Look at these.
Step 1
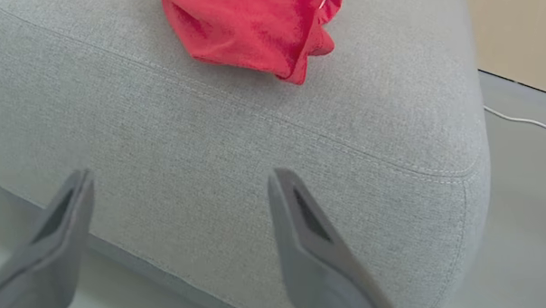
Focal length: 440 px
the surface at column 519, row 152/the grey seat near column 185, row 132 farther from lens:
The surface at column 519, row 152
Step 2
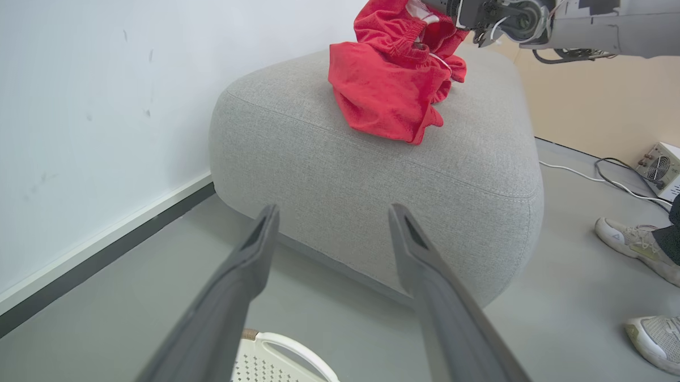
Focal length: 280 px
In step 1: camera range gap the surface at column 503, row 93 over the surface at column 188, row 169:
40.9 inches
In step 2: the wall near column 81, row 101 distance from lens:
14.5 inches
